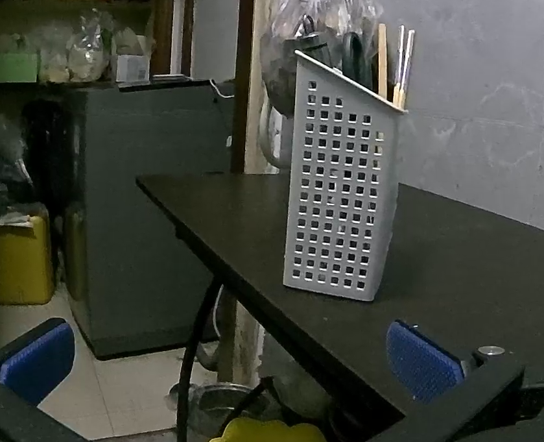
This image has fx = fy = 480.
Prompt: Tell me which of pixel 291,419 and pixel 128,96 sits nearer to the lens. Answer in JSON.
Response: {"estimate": "pixel 291,419"}

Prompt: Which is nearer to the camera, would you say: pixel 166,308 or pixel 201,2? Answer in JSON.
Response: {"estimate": "pixel 166,308"}

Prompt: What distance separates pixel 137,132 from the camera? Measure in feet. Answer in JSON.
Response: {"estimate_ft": 4.3}

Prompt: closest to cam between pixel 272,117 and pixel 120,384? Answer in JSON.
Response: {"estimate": "pixel 272,117"}

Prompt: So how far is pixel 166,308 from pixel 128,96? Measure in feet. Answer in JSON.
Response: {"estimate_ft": 2.2}

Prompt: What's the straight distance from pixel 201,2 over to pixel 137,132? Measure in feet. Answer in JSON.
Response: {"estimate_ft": 3.0}

